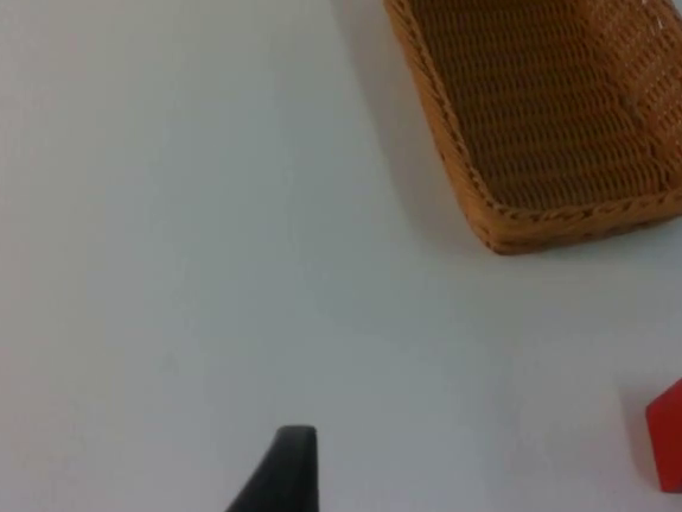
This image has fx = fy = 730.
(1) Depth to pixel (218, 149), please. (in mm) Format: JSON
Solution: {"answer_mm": 491}
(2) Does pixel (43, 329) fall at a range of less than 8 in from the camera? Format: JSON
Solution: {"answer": false}
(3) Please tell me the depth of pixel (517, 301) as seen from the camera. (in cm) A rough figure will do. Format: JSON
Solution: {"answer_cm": 45}
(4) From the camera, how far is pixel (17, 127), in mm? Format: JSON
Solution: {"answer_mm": 484}
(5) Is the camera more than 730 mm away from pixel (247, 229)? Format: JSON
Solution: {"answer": false}
